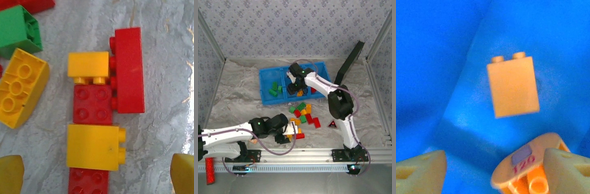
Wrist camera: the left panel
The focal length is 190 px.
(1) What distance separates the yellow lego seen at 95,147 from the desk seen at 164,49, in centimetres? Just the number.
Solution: 10.2
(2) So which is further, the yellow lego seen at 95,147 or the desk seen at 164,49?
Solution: desk
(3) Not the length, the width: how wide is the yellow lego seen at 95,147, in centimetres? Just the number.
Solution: 4.4
